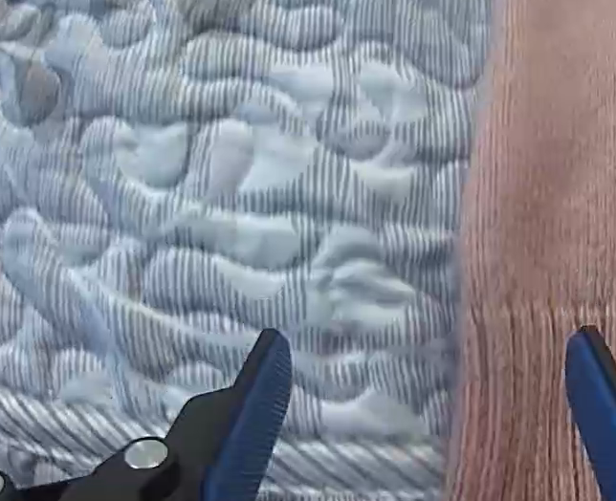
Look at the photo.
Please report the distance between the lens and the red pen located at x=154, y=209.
I can't spot any red pen.
What distance separates the quilted bedspread located at x=94, y=13 from the camera?
The quilted bedspread located at x=94, y=13 sits about 6.8 in away.
Work out how far the surface at x=439, y=355 is from the camera's viewpoint.
Around 6.0 in.
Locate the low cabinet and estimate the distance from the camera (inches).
The camera can't see the low cabinet from here.
Camera-to-surface at x=408, y=441 range?
It's roughly 5.9 in from the lens.
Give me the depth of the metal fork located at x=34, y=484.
I'd need a view that shows the metal fork, and this one doesn't.
